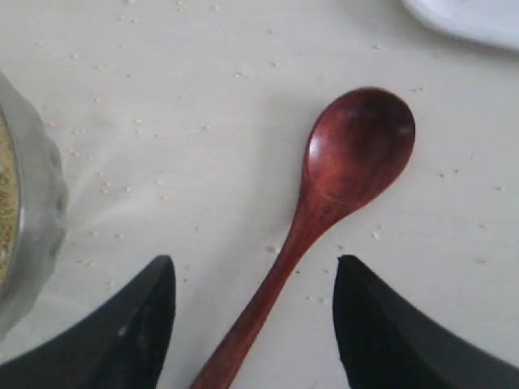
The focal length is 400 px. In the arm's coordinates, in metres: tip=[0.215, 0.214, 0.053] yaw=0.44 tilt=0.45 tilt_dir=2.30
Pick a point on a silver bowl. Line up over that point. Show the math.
Silver bowl: pixel (42, 190)
Spot straight below the gripper: (271, 259)
Gap right in the image ≈ -0.074 m
Gap up in the image ≈ 0.027 m
Image right, in the arm's axes = (cos(yaw), sin(yaw)) = (cos(0.44), sin(0.44)) = (0.905, 0.426)
Image up, in the arm's axes = (-sin(yaw), cos(yaw)) = (-0.426, 0.905)
Move = gap right × image right + gap up × image up = -0.074 × (0.905, 0.426) + 0.027 × (-0.426, 0.905) = (-0.078, -0.007) m
Goal = tip + move = (0.215, 0.214) + (-0.078, -0.007) = (0.137, 0.207) m
Length of the move = √((-0.078)² + (-0.007)²) = 0.078 m
Lined up already (within 0.02 m)? 0.078 ≥ 0.02, so no
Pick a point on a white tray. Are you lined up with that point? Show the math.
White tray: pixel (480, 20)
Spot straight below the gripper: (271, 259)
Gap right in the image ≈ 0.092 m
Gap up in the image ≈ 0.108 m
Image right, in the arm's axes = (cos(yaw), sin(yaw)) = (cos(0.44), sin(0.44)) = (0.905, 0.426)
Image up, in the arm's axes = (-sin(yaw), cos(yaw)) = (-0.426, 0.905)
Move = gap right × image right + gap up × image up = 0.092 × (0.905, 0.426) + 0.108 × (-0.426, 0.905) = (0.037, 0.137) m
Goal = tip + move = (0.215, 0.214) + (0.037, 0.137) = (0.252, 0.351) m
Length of the move = √(0.037² + 0.137²) = 0.142 m
Lined up (within 0.02 m)? 0.142 ≥ 0.02, so no
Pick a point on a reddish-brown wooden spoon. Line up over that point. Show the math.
Reddish-brown wooden spoon: pixel (361, 142)
Spot straight below the gripper: (271, 259)
Gap right in the image ≈ 0.039 m
Gap up in the image ≈ 0.052 m
Image right, in the arm's axes = (cos(yaw), sin(yaw)) = (cos(0.44), sin(0.44)) = (0.905, 0.426)
Image up, in the arm's axes = (-sin(yaw), cos(yaw)) = (-0.426, 0.905)
Move = gap right × image right + gap up × image up = 0.039 × (0.905, 0.426) + 0.052 × (-0.426, 0.905) = (0.013, 0.064) m
Goal = tip + move = (0.215, 0.214) + (0.013, 0.064) = (0.228, 0.278) m
Length of the move = √(0.013² + 0.064²) = 0.065 m
Lined up already (within 0.02 m)? 0.065 ≥ 0.02, so no
